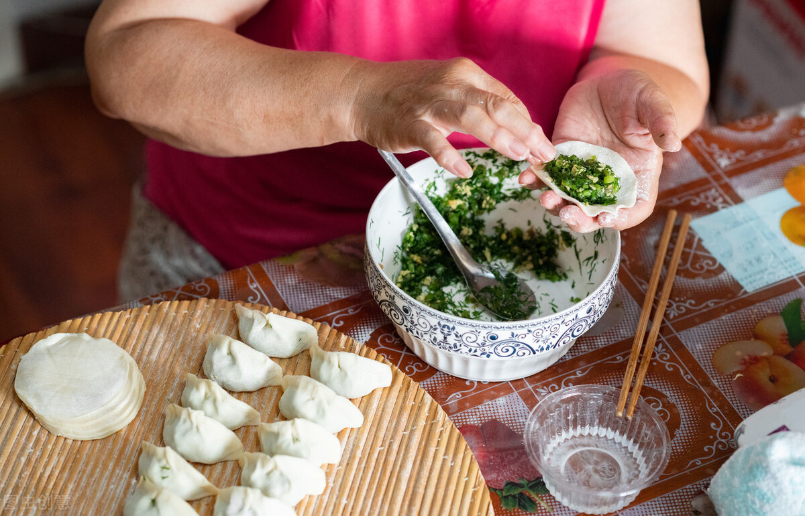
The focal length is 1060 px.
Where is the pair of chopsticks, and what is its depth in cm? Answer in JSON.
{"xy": [657, 313], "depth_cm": 90.7}
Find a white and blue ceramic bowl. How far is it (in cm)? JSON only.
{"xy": [490, 335], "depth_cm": 80.1}
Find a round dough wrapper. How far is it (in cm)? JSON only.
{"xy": [79, 385], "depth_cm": 79.6}
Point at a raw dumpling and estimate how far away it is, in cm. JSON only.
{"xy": [605, 159], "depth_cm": 90.2}
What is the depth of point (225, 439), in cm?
78.7
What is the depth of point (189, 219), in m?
1.103
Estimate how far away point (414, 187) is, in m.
0.907
